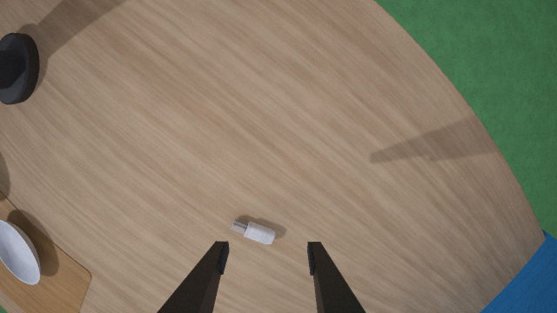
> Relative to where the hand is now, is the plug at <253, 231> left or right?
left
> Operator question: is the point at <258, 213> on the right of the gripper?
no
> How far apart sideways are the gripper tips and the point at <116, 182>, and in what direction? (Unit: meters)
left by 0.177 m
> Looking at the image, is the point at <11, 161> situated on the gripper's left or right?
left
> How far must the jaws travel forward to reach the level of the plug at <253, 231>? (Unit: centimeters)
9.0 cm
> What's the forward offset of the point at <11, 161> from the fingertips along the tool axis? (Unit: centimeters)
9.3 cm
